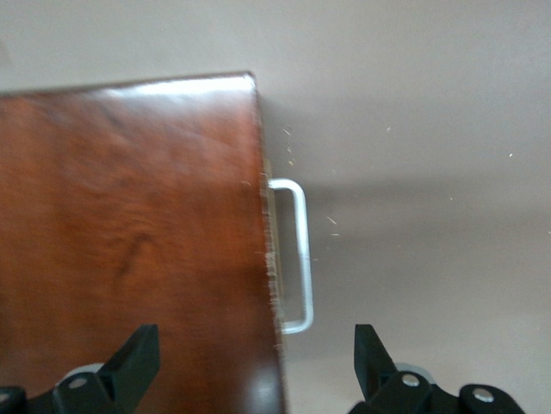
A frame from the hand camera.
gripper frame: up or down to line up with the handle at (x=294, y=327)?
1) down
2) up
1
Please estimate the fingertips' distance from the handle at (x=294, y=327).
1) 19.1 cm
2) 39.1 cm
2
